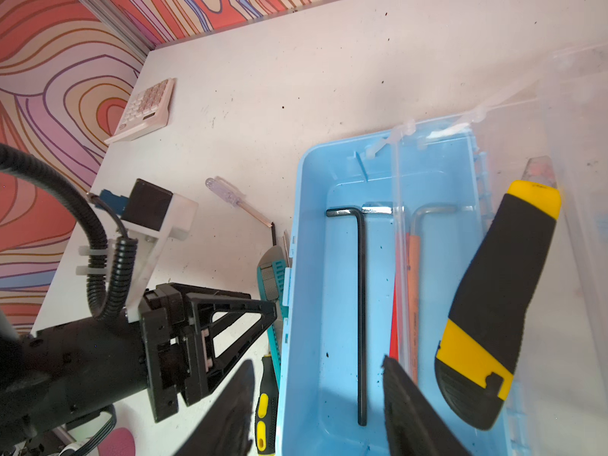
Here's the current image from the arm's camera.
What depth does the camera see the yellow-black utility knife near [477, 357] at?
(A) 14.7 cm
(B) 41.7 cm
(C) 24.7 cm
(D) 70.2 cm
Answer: (A) 14.7 cm
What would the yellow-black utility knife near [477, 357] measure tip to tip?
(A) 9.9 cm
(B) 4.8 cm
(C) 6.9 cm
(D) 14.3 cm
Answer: (D) 14.3 cm
